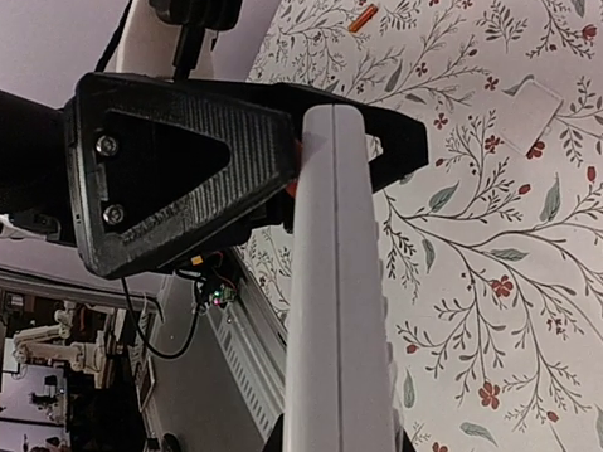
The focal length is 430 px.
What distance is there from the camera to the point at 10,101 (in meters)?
0.17

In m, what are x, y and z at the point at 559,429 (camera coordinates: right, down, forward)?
(0.151, 0.124, 0.204)

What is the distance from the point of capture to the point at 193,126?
10.5 centimetres

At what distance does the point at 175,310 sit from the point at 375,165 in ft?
2.39

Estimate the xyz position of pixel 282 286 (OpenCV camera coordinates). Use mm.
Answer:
(-22, 69, 490)

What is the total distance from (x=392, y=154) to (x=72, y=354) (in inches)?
58.93

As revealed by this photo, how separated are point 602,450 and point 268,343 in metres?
0.38

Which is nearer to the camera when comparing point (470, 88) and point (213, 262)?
point (470, 88)

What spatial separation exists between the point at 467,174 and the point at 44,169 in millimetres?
276

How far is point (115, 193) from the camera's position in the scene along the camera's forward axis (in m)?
0.13

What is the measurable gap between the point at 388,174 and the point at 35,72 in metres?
0.70

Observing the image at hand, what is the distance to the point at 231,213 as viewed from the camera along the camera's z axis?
0.344 ft

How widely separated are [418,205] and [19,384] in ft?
14.27

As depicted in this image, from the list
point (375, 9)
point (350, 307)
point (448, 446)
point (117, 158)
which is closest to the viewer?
point (350, 307)

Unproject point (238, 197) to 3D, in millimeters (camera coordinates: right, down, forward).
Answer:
(-15, -7, 101)

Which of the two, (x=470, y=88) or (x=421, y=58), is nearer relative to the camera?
(x=470, y=88)

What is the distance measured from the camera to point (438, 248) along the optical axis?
0.31 m

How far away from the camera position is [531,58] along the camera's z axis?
264 mm

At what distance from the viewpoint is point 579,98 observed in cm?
22.9

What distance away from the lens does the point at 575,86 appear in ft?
0.76

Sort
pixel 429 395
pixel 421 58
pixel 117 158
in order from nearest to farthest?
pixel 117 158 < pixel 429 395 < pixel 421 58

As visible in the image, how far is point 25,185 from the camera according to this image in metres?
0.18
